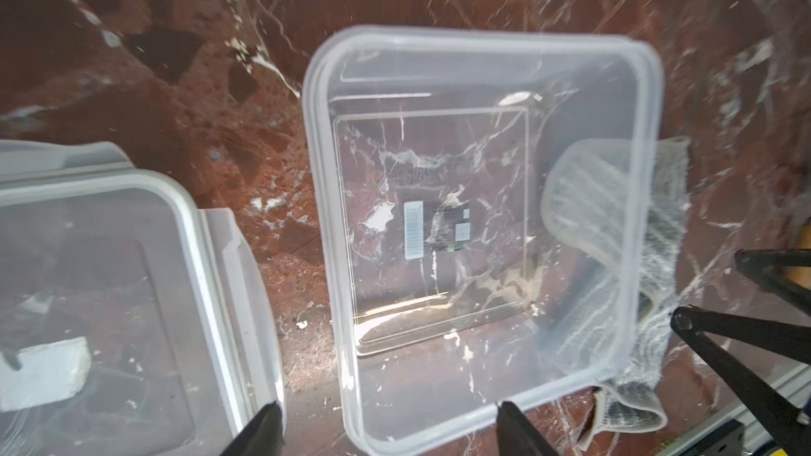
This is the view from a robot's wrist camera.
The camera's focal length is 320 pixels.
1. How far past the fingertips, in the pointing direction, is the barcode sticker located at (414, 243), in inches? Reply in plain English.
Along the tool axis, the barcode sticker located at (414, 243) sits beyond the tool tip by 4.9 inches.
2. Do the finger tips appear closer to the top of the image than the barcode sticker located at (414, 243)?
No.
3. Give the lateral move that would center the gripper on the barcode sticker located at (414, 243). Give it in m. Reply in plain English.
The lateral offset of the barcode sticker located at (414, 243) from the gripper fingertips is 0.015 meters to the right.
